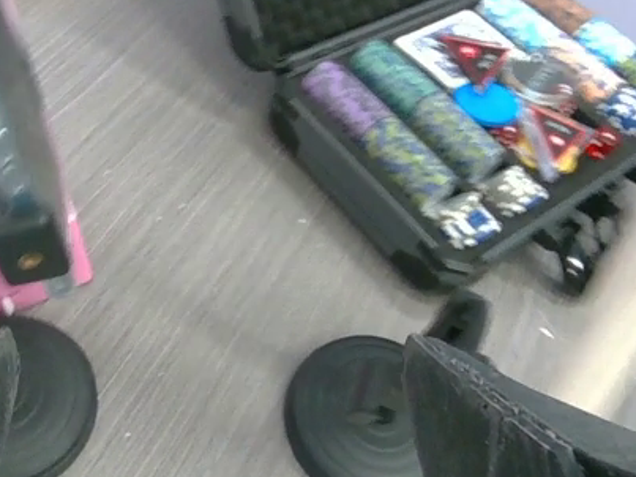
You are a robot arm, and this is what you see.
The camera is separated from the spot at (363, 193) by 507 mm.
Seen from the camera, the spot at (359, 368) lies at a depth of 450 mm.
The camera sees the spot at (382, 182) at a depth of 497 mm.
The distance between the camera and the spot at (415, 296) comes out to 511 mm.
The z-distance from the camera to the spot at (41, 51) is 563 mm.
Between the spot at (253, 307) and the spot at (545, 155), the one that comes first in depth is the spot at (253, 307).
